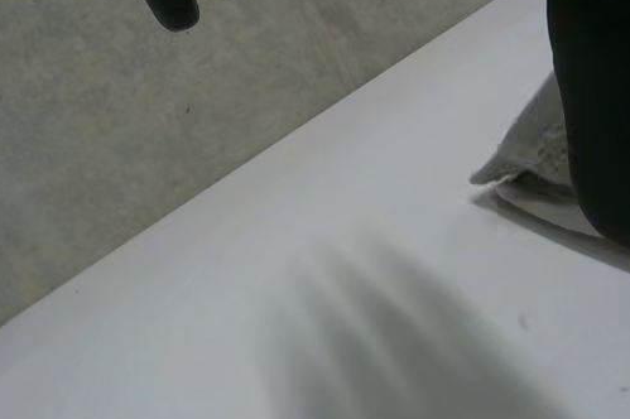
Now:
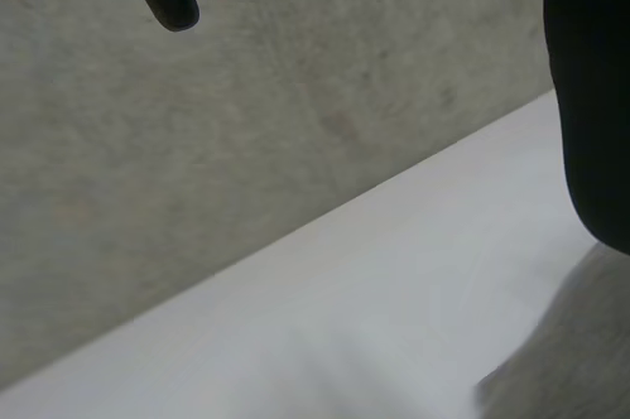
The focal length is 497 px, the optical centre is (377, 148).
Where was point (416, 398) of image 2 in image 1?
[429, 219]
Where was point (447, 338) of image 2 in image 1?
[455, 174]
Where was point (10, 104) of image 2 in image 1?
[13, 17]
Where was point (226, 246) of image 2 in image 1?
[242, 142]
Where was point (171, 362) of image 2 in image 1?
[206, 238]
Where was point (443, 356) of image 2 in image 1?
[452, 187]
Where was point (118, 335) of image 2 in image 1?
[153, 228]
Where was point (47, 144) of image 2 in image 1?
[56, 55]
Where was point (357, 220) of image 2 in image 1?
[364, 103]
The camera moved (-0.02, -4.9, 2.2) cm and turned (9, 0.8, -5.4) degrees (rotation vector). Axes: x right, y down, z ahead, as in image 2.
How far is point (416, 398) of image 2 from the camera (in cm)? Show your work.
Same point in image 1: (429, 219)
Lens distortion: small
Corrected for the turn = (429, 219) rotated by (-9, -0.8, 5.4) degrees = (413, 305)
Disparity in y = 305 - 398 = -93 px
Pixels from centre = 305 - 148 = 157 px
Depth = (focal length * move down - pixels from centre * move ahead) / disparity = (497 * (-4.9) - 157 * 2.2) / (-93) = (-2435.3 - 345.4) / (-93) = -2780.7 / (-93) = 29.9 cm
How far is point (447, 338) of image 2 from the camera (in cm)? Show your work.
Same point in image 1: (455, 174)
Lens distortion: small
Corrected for the turn = (455, 174) rotated by (-9, -0.8, 5.4) degrees = (443, 260)
Disparity in y = 260 - 338 = -78 px
Pixels from centre = 260 - 148 = 112 px
Depth = (focal length * move down - pixels from centre * move ahead) / disparity = (497 * (-4.9) - 112 * 2.2) / (-78) = (-2435.3 - 246.4) / (-78) = -2681.7 / (-78) = 34.4 cm
